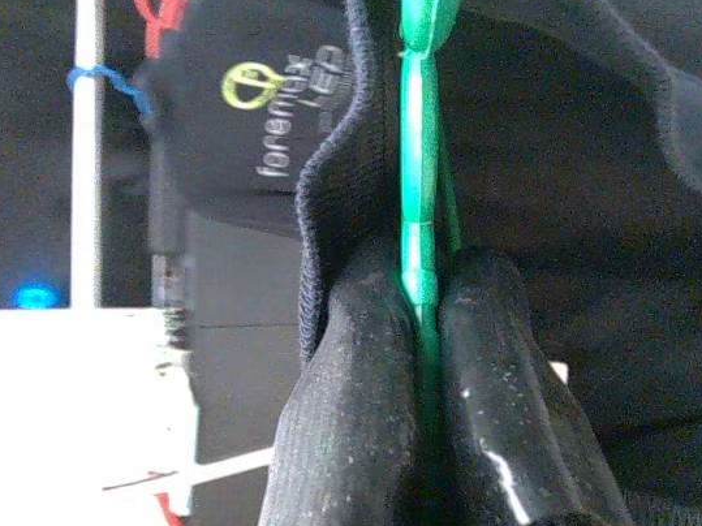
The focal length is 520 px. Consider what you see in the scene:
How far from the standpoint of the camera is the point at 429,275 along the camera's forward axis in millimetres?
74

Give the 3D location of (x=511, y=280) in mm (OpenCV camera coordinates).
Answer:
(23, 3, 74)

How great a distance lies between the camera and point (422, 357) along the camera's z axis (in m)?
0.069

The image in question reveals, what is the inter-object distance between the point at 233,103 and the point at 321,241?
70.2 centimetres

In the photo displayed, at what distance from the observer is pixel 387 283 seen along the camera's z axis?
2.93 inches

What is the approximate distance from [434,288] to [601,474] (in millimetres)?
31

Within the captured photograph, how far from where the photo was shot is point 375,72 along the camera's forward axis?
7.8cm

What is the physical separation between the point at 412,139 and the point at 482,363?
35 mm

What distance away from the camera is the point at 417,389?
6.7 centimetres

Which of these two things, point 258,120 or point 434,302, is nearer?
point 434,302

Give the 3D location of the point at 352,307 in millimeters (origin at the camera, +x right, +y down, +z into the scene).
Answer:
(0, 6, 70)

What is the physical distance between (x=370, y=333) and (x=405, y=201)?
0.075 ft

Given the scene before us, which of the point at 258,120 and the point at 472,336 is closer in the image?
the point at 472,336

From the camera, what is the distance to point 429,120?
77mm

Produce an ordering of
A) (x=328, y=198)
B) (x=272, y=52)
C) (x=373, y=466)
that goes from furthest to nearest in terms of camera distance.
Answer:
1. (x=272, y=52)
2. (x=328, y=198)
3. (x=373, y=466)

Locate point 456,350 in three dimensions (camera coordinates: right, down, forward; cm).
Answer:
(1.3, 1.1, 6.4)

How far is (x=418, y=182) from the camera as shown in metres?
0.077

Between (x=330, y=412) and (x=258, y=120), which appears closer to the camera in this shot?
(x=330, y=412)

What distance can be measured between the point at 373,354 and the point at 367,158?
0.107ft

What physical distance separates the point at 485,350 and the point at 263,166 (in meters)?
0.774

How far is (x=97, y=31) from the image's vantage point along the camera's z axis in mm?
688

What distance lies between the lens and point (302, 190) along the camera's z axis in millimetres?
75

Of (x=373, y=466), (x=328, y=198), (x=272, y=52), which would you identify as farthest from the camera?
(x=272, y=52)
